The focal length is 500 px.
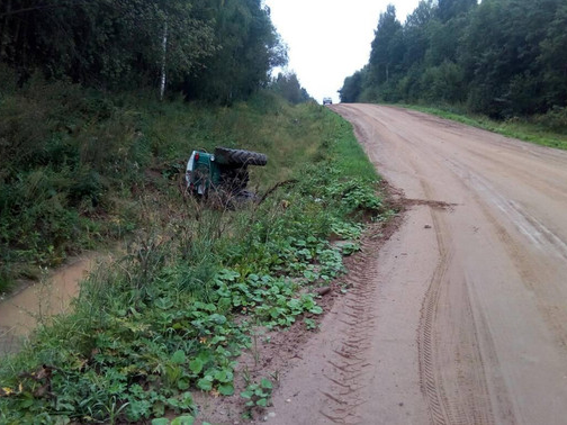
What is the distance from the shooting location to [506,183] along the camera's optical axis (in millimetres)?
11019

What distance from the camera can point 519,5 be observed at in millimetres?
29453

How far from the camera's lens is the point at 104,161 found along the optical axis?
1074 cm

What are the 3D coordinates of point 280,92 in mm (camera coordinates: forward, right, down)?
(53680, -317, -12879)

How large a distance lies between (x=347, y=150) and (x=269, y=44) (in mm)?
17400

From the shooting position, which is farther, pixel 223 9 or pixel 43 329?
pixel 223 9

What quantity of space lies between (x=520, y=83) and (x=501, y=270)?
86.5 ft

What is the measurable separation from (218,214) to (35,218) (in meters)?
3.70

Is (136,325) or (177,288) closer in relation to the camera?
(136,325)

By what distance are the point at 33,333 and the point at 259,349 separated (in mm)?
1853

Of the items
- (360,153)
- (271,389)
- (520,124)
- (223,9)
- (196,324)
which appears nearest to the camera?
(271,389)

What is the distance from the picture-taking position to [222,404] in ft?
10.7

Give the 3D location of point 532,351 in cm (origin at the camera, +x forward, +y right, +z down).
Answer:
(407, 199, 111)

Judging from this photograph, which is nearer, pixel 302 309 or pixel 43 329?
pixel 43 329

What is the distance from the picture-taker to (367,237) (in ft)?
24.5

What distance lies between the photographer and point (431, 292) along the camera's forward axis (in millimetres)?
5286

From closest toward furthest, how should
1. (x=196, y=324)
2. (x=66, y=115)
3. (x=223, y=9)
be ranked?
(x=196, y=324) < (x=66, y=115) < (x=223, y=9)

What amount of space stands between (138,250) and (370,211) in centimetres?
486

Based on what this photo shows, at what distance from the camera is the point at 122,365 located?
137 inches

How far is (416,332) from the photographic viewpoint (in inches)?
173

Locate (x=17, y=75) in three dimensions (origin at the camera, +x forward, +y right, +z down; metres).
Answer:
(11.09, -6.03, -3.10)

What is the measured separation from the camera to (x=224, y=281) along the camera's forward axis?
200 inches

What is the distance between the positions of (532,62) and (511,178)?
2055 centimetres
